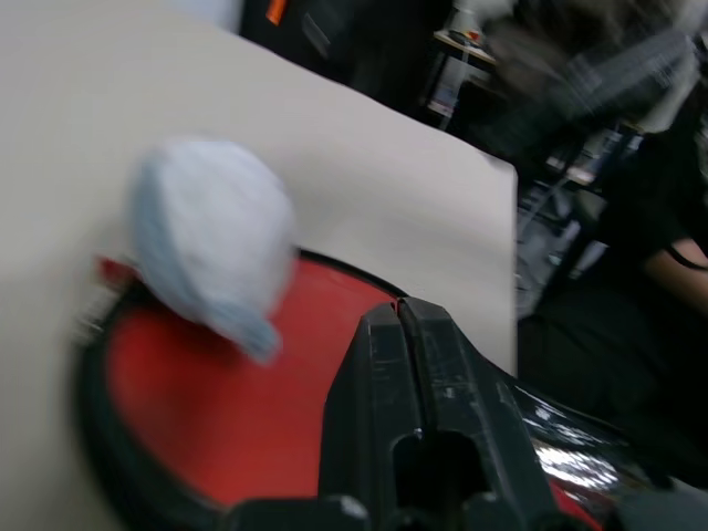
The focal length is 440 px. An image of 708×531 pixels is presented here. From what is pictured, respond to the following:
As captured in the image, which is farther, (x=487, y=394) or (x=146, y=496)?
(x=146, y=496)

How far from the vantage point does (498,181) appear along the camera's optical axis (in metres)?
0.617

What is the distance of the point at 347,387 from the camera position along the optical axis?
6.8 centimetres

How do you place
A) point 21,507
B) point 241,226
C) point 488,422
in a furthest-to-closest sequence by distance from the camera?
point 241,226 → point 21,507 → point 488,422

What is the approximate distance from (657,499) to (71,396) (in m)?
0.177

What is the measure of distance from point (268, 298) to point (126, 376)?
0.062 metres

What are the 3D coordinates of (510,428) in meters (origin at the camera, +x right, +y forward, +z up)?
(0.022, 0.060, -0.023)

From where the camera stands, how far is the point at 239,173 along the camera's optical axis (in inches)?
7.15

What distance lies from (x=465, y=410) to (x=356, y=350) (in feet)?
0.067

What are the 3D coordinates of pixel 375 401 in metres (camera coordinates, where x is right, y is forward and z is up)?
(0.003, 0.063, -0.019)

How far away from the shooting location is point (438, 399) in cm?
6.3

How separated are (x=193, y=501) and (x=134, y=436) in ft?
0.103

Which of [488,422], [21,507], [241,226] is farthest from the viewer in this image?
[241,226]

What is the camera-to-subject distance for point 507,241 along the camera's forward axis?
0.413 m

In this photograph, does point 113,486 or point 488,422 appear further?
point 113,486

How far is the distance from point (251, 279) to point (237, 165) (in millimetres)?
49

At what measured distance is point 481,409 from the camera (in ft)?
0.203

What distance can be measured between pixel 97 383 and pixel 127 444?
0.027 metres

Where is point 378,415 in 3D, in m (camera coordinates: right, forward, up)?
(0.004, 0.061, -0.021)

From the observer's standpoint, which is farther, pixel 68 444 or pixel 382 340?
pixel 68 444

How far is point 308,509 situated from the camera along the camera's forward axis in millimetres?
49

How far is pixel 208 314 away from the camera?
16.7cm

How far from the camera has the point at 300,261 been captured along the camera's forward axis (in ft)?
0.829
